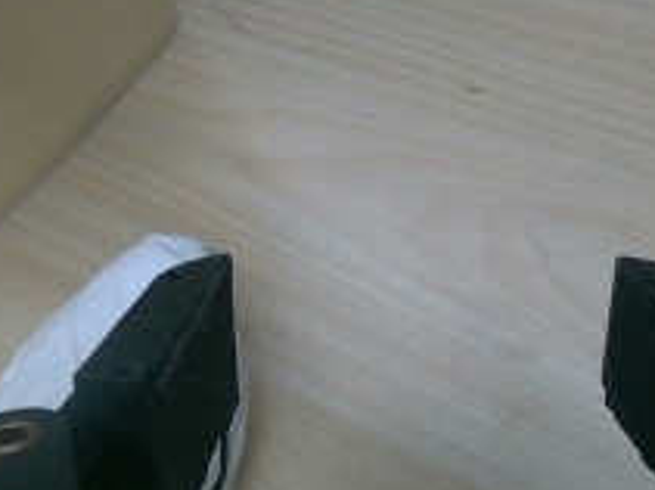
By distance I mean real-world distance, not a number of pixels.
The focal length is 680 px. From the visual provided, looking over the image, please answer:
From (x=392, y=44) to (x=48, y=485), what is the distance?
0.634ft

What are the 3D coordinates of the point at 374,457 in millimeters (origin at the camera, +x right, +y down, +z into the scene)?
(11, 48, 151)

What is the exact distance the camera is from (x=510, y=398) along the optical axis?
154mm

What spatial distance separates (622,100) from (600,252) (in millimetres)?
57

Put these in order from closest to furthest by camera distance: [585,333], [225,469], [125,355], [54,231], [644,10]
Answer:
[125,355], [225,469], [585,333], [54,231], [644,10]

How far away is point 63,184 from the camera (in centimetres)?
20.8

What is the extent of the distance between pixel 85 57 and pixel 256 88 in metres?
0.05

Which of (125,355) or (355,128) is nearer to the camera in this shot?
(125,355)

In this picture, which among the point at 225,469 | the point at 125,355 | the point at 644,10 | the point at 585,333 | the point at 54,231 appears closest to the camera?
the point at 125,355

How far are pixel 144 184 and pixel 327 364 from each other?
3.23 inches

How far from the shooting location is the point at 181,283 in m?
0.09

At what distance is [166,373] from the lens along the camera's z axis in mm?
73

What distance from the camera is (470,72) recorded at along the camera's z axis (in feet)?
0.70

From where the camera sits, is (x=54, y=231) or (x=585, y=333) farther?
(x=54, y=231)

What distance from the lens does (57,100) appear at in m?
0.20

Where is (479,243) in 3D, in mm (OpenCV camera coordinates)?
(41, 0, 179)

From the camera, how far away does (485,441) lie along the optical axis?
0.491ft

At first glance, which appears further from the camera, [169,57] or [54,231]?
[169,57]

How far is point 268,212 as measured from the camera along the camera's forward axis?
0.632 ft

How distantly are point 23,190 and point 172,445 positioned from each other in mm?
155

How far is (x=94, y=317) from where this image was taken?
12.4 centimetres

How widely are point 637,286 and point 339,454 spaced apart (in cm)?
8.6

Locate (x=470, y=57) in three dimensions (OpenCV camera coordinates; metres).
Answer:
(0.047, -0.061, 0.218)
